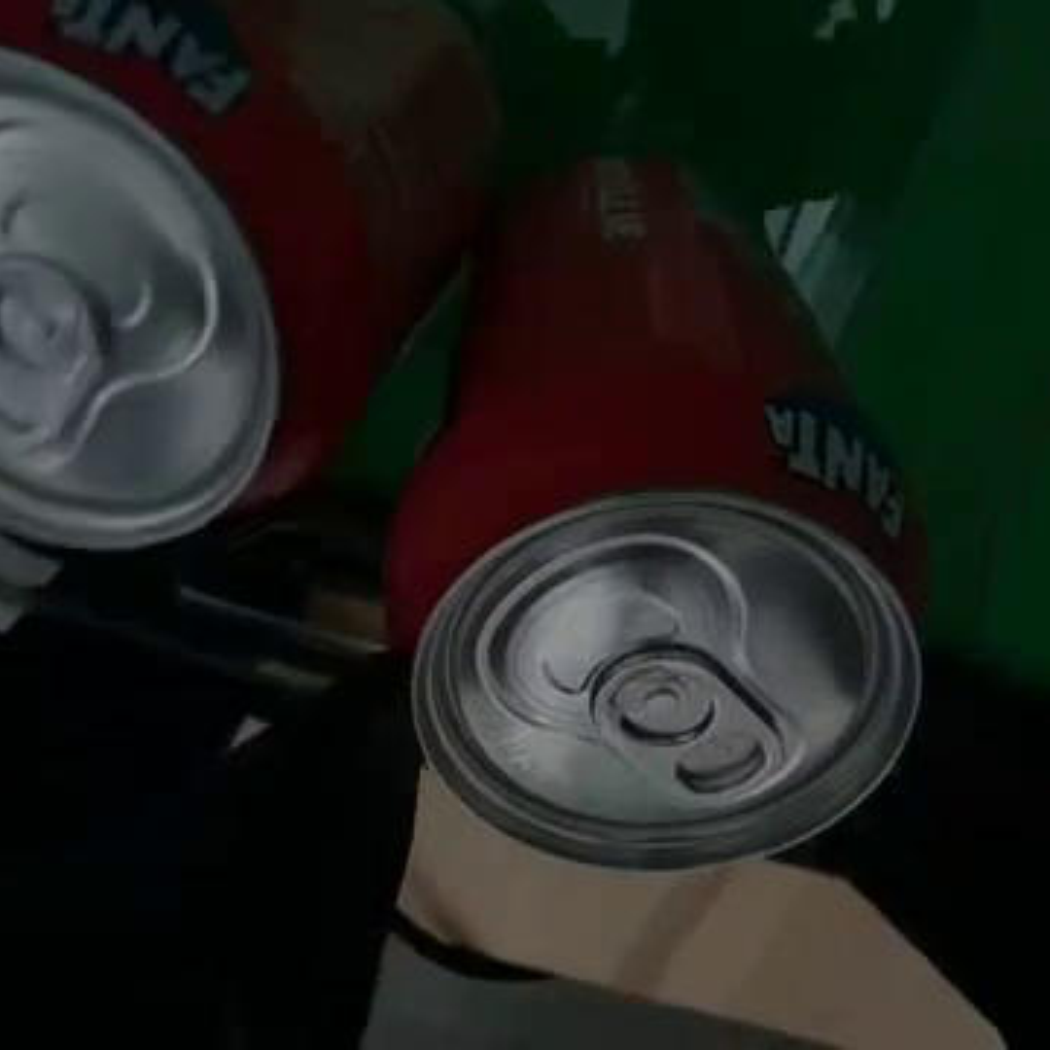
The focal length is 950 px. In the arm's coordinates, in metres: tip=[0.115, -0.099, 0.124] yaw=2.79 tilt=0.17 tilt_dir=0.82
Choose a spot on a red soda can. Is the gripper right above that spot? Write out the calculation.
Red soda can: at (654, 555)
Going straight down, the gripper lands at: (648, 698)
Offset right in the picture: about 0.000 m
Offset up in the picture: about 0.024 m
Picture right, in the arm's axes = (cos(yaw), sin(yaw)) = (cos(2.79), sin(2.79)) = (-0.939, 0.344)
Picture up, in the arm's axes = (-sin(yaw), cos(yaw)) = (-0.344, -0.939)
Move = offset right * picture right + offset up * picture up = 0.000 * (-0.939, 0.344) + 0.024 * (-0.344, -0.939) = (-0.008, -0.023) m
New position = tip + move = (0.115, -0.099) + (-0.008, -0.023) = (0.107, -0.122) m
Distance to move = sqrt((-0.008)^2 + (-0.023)^2) = 0.024 m
Lined up (within 0.02 m)? 0.024 >= 0.02, so no
